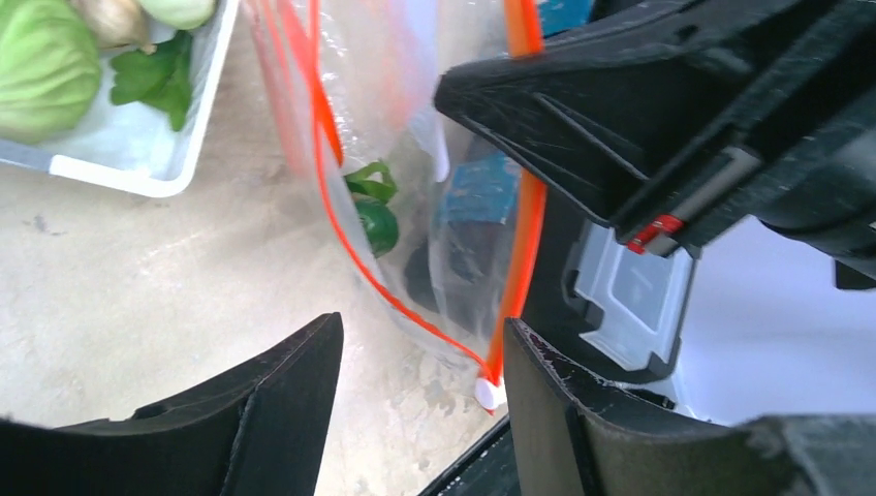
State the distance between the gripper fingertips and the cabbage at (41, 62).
That's about 26.0 centimetres.
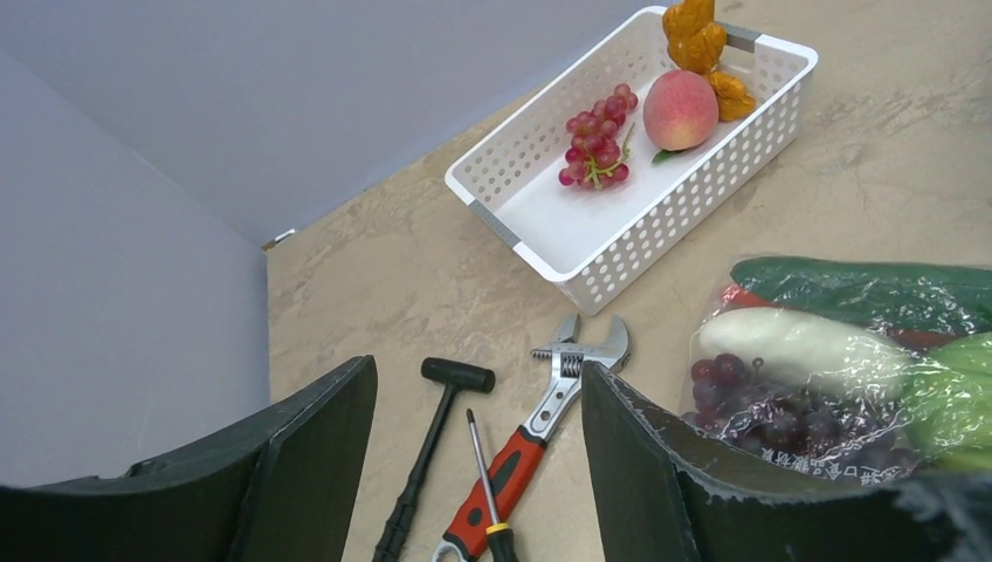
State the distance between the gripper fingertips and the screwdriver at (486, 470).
That's about 28.7 centimetres.
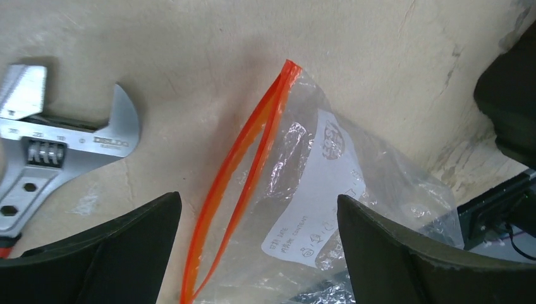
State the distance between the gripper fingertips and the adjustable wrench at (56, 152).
That's about 12.2 centimetres.
